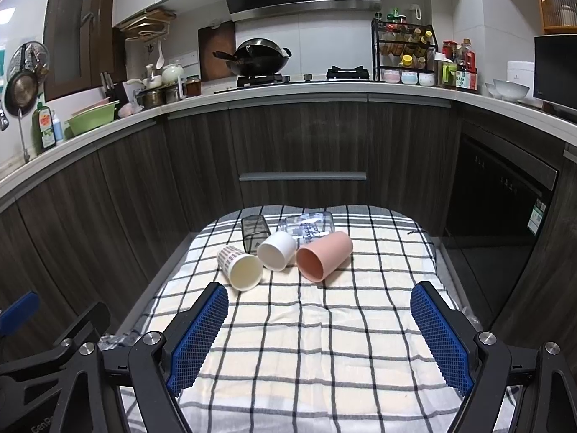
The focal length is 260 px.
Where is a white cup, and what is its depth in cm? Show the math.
Position in the image: (277, 251)
Endpoints: (267, 238), (288, 262)
Apparent span = √((288 - 267)² + (262 - 238)²) = 32 px
Actual span ≈ 6.3 cm
Distance from the camera = focal length · actual span / apparent span = 260 · 6.3 / 32 = 51.2 cm
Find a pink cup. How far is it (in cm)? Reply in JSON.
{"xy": [320, 256], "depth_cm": 45.7}
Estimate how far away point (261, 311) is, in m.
0.427
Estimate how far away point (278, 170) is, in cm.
114.0
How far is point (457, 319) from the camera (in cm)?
8.0
